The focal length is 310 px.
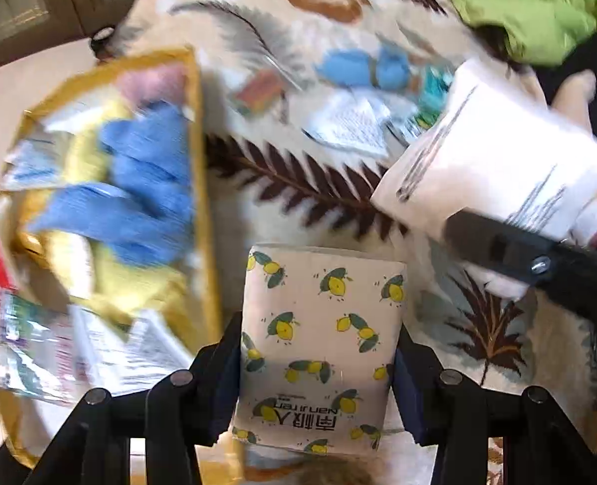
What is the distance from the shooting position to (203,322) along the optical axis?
7.09 inches

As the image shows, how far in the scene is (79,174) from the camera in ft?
0.56

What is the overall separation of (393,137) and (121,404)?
0.27 meters

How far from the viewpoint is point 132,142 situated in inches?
6.81

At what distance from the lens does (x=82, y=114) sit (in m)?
0.22

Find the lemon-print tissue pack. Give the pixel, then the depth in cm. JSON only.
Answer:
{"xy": [319, 345], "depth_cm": 9.0}

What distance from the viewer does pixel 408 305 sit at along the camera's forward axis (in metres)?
0.21

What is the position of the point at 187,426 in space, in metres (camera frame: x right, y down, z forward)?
(-0.028, 0.045, 0.062)

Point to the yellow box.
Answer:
(200, 181)

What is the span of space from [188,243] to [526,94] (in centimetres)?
46.6

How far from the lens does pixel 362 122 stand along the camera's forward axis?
0.829ft

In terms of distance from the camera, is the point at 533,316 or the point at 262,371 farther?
the point at 533,316

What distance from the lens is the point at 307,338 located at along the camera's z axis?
9.1 centimetres

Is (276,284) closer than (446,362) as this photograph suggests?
Yes

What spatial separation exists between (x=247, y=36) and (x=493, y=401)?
35.5 cm

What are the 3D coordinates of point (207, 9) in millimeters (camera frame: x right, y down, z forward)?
(-116, -283, 284)

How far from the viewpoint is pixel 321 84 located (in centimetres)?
26.2

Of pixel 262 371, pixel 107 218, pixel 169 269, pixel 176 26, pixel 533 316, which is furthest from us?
pixel 176 26

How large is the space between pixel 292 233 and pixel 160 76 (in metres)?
0.17
